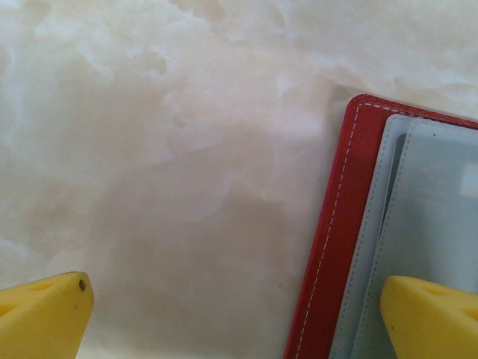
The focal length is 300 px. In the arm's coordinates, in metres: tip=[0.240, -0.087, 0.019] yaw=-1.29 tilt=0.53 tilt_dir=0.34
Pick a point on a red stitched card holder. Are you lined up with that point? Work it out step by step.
Red stitched card holder: pixel (367, 112)
Going straight down, the gripper lands at: (237, 280)
Offset right in the image ≈ 0.043 m
Offset up in the image ≈ 0.058 m
Image right, in the arm's axes = (cos(yaw), sin(yaw)) = (cos(-1.29), sin(-1.29)) = (0.277, -0.961)
Image up, in the arm's axes = (-sin(yaw), cos(yaw)) = (0.961, 0.277)
Move = offset right * image right + offset up * image up = 0.043 * (0.277, -0.961) + 0.058 * (0.961, 0.277) = (0.068, -0.025) m
Target = tip + move = (0.240, -0.087) + (0.068, -0.025) = (0.308, -0.112) m
Length of the move = sqrt(0.068^2 + (-0.025)^2) = 0.072 m
Lined up (within 0.02 m)? 0.072 >= 0.02, so no
